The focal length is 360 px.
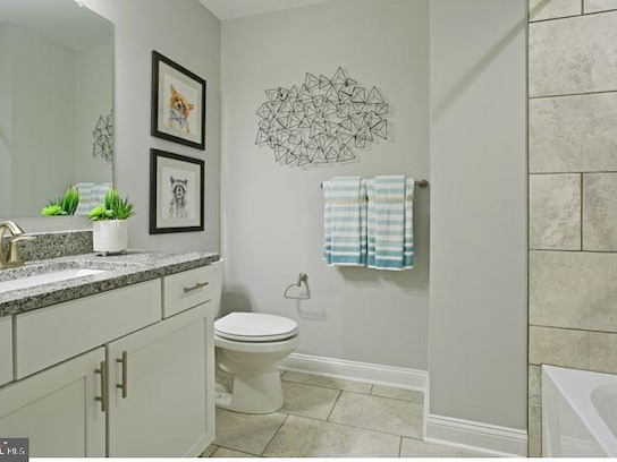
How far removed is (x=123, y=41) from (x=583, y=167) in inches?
87.6

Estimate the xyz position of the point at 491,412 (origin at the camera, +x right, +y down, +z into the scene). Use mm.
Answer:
(837, 830, 1633)

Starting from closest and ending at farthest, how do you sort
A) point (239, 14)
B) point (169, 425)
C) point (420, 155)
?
point (169, 425), point (420, 155), point (239, 14)

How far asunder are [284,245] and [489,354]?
1.44 m

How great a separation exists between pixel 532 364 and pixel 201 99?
95.3 inches

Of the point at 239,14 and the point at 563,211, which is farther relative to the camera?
the point at 239,14

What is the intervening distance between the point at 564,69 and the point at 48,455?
7.27 feet

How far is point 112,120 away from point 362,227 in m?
1.45

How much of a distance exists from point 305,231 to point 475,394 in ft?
4.53

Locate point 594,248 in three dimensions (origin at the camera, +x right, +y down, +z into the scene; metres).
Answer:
(1.18, 0.07, 1.47)

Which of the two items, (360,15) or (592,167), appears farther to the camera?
(360,15)

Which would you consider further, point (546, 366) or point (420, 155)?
point (420, 155)

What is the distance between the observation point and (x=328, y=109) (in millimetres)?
2394

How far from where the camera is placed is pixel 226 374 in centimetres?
213

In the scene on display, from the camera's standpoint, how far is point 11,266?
51.6 inches

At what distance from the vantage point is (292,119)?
2.49m

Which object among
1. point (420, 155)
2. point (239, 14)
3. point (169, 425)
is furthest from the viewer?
point (239, 14)

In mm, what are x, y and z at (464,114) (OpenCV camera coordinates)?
(718, -535, 1648)

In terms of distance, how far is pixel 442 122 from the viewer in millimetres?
1687

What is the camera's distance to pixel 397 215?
2108 mm

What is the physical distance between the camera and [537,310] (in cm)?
156

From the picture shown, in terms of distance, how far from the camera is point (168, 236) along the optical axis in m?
2.22

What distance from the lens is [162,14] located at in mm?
2124
